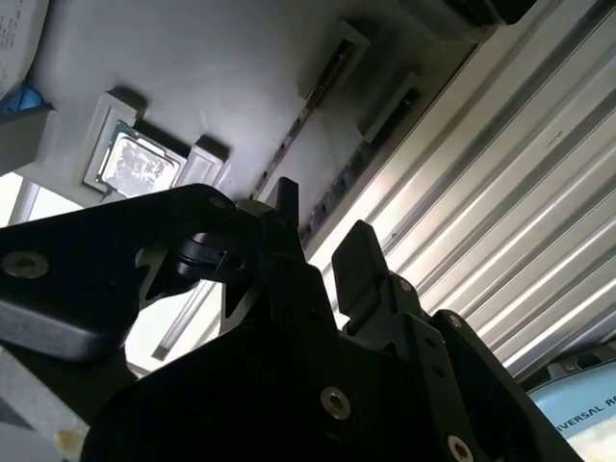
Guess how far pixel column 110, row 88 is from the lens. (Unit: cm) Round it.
Looks like 18 centimeters.
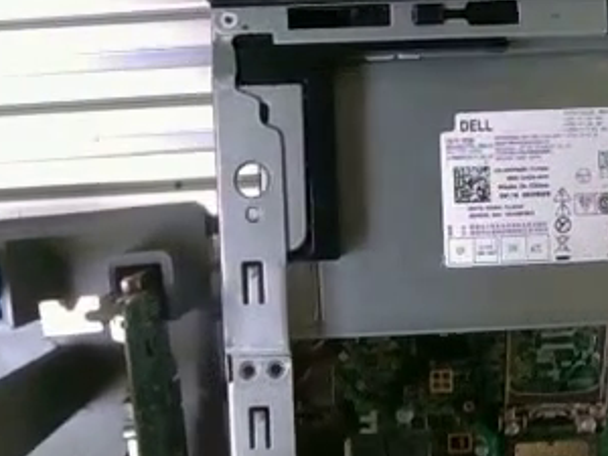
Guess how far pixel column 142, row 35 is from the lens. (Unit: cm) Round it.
Looks like 37 centimeters.
